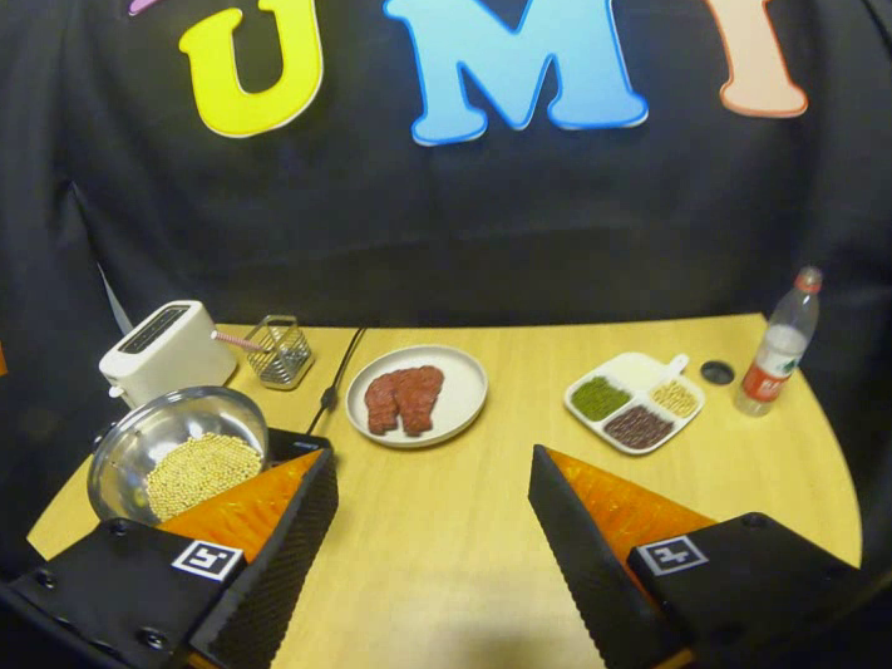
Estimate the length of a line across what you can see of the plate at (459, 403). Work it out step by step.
Real span ≈ 19.9 cm
Edges: (345, 396), (486, 396)
Apparent span = 486 - 345 = 141 px
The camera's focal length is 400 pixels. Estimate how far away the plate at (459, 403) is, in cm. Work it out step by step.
Depth = focal length × real span / apparent span = 400 × 19.9 / 141 = 56.5 cm
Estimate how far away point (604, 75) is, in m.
0.465
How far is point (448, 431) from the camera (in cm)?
46.0
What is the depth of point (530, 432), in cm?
46.2
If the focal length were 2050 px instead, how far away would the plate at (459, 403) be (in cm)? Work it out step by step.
Depth = focal length × real span / apparent span = 2050 × 19.9 / 141 = 289.3 cm
